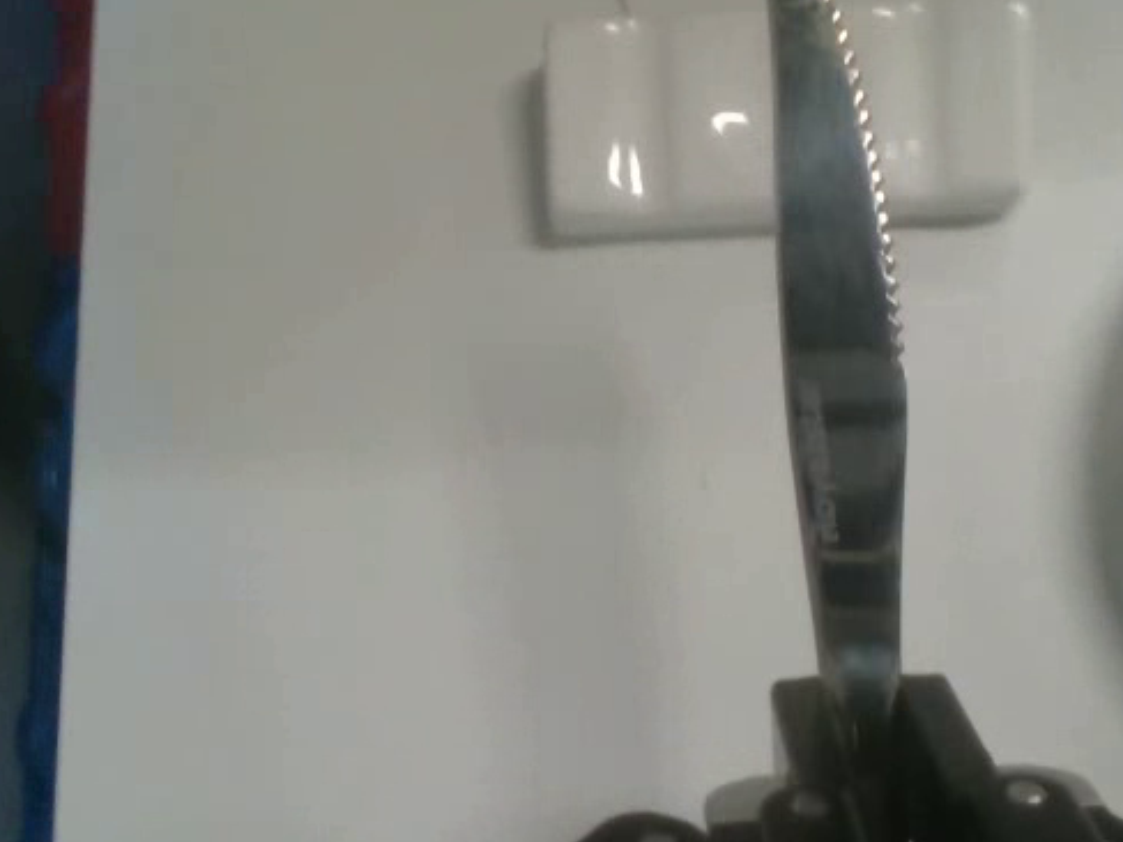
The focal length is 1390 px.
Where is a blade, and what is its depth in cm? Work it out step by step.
Location: (841, 330)
Edge pixels: (783, 352), (897, 342)
Apparent span = √((897 - 783)² + (352 - 342)²) = 114 px
Actual span ≈ 1.3 cm
Distance = focal length · actual span / apparent span = 1390 · 1.3 / 114 = 15.9 cm
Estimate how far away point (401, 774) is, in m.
0.31
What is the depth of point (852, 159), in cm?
15.5
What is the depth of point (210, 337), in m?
0.32
